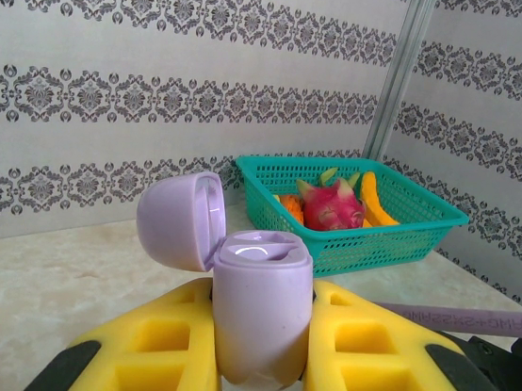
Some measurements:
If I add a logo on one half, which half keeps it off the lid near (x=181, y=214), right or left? right
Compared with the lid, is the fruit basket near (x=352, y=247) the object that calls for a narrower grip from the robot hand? no
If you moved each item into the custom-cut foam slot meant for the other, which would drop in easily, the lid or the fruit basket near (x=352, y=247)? the lid
